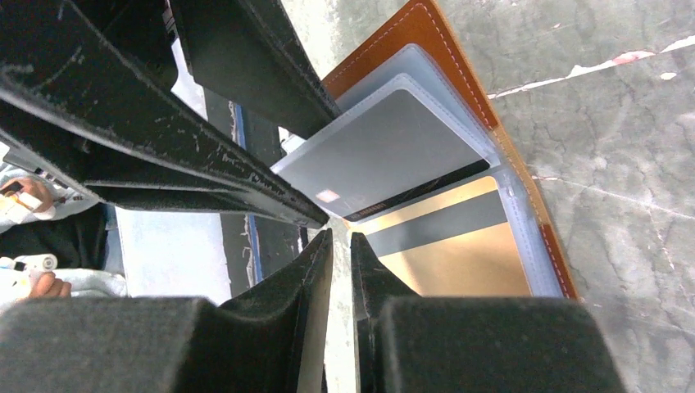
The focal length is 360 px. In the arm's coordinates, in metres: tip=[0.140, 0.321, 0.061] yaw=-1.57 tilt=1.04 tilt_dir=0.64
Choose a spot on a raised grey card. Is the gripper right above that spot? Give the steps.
Raised grey card: at (385, 156)
Spot straight below the gripper: (389, 228)
Offset right in the picture ≈ 0.014 m
Offset up in the picture ≈ 0.035 m
Picture right, in the arm's axes = (cos(yaw), sin(yaw)) = (cos(-1.57), sin(-1.57)) = (0.001, -1.000)
Picture up, in the arm's axes = (-sin(yaw), cos(yaw)) = (1.000, 0.001)
Move = offset right × picture right + offset up × picture up = 0.014 × (0.001, -1.000) + 0.035 × (1.000, 0.001) = (0.035, -0.014) m
Target = tip + move = (0.140, 0.321) + (0.035, -0.014) = (0.175, 0.307) m
Length of the move = √(0.035² + (-0.014)²) = 0.038 m
Lined up (within 0.02 m)? 0.038 ≥ 0.02, so no
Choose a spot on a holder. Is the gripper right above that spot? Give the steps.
Holder: at (427, 33)
Spot straight below the gripper: (389, 228)
Offset right in the picture ≈ 0.029 m
Offset up in the picture ≈ 0.081 m
Picture right, in the arm's axes = (cos(yaw), sin(yaw)) = (cos(-1.57), sin(-1.57)) = (0.001, -1.000)
Picture up, in the arm's axes = (-sin(yaw), cos(yaw)) = (1.000, 0.001)
Move = offset right × picture right + offset up × picture up = 0.029 × (0.001, -1.000) + 0.081 × (1.000, 0.001) = (0.081, -0.029) m
Target = tip + move = (0.140, 0.321) + (0.081, -0.029) = (0.221, 0.292) m
Length of the move = √(0.081² + (-0.029)²) = 0.086 m
Lined up (within 0.02 m)? 0.086 ≥ 0.02, so no
